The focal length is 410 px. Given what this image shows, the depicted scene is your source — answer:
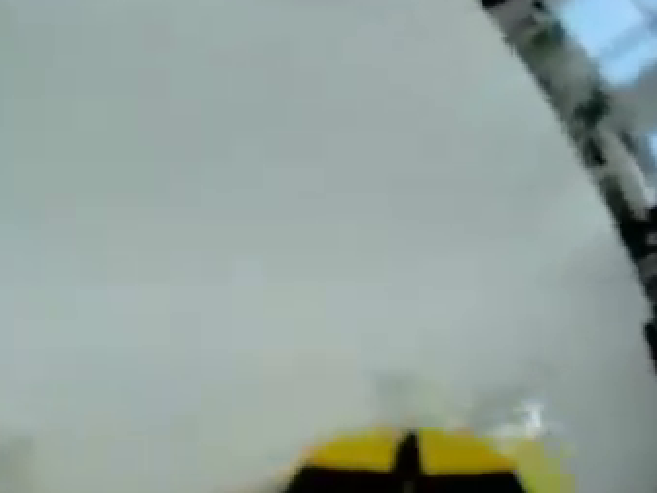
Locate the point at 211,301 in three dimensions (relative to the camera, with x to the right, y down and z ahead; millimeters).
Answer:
(-40, 18, 135)

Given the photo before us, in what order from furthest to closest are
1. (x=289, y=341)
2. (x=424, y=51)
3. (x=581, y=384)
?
1. (x=424, y=51)
2. (x=581, y=384)
3. (x=289, y=341)

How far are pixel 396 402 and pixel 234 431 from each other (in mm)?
72

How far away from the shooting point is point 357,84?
25.9 centimetres

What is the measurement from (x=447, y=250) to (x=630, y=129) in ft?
13.572

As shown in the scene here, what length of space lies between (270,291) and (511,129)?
0.402 m

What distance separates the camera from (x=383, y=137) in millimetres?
247

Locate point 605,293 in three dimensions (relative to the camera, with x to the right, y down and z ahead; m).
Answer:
(0.316, 0.058, 0.392)

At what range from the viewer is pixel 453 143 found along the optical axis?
1.007 ft

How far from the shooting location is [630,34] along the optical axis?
2.947 m

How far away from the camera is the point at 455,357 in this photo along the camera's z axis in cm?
19.2

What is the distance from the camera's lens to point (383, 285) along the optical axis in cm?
18.7

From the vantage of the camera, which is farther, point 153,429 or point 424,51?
point 424,51

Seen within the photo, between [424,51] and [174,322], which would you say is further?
[424,51]

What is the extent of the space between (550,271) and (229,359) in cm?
28.9

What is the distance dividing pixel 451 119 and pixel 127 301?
0.298 meters

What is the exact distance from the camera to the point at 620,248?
0.553 metres

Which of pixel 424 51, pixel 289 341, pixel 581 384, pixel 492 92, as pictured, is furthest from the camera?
pixel 492 92

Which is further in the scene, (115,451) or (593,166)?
(593,166)

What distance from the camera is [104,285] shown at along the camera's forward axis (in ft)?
0.376

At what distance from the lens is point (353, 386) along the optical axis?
152 mm

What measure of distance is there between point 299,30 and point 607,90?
430.3 centimetres

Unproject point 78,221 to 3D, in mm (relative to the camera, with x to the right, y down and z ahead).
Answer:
(-84, -7, 117)
